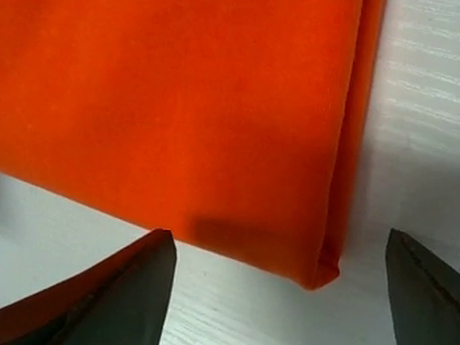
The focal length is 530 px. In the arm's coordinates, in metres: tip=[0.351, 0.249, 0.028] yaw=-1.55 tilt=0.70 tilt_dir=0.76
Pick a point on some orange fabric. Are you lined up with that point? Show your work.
Orange fabric: at (139, 32)
Where the gripper would land if lowered vertically: (288, 236)
Offset right in the image ≈ -0.050 m
Offset up in the image ≈ 0.054 m
Image right, in the arm's axes = (cos(yaw), sin(yaw)) = (cos(-1.55), sin(-1.55)) = (0.021, -1.000)
Image up, in the arm's axes = (-sin(yaw), cos(yaw)) = (1.000, 0.021)
Move = offset right · image right + offset up · image up = -0.050 · (0.021, -1.000) + 0.054 · (1.000, 0.021) = (0.053, 0.051) m
Goal = tip + move = (0.351, 0.249) + (0.053, 0.051) = (0.404, 0.300) m
Length of the move = √(0.053² + 0.051²) = 0.074 m
Lined up (within 0.02 m)? 0.074 ≥ 0.02, so no
